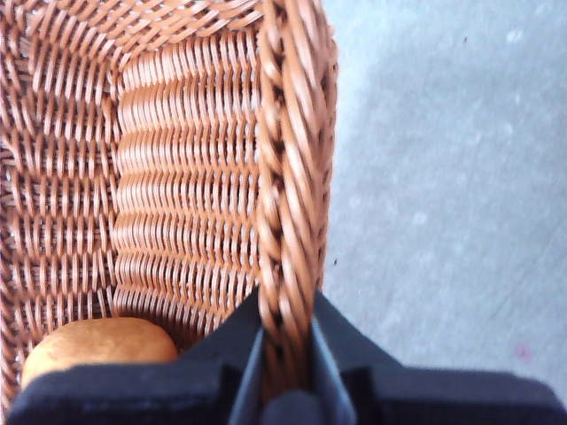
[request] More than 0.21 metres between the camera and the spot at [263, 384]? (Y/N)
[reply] N
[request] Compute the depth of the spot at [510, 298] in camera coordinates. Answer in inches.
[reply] The spot at [510, 298] sits about 11.9 inches away.
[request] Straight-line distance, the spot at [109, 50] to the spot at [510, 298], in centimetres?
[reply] Around 31.7 centimetres, point to point.
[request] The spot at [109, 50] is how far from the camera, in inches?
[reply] About 8.5 inches from the camera.
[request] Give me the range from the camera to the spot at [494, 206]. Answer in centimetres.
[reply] 32.5 centimetres, roughly.
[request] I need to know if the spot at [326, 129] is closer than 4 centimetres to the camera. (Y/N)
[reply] N
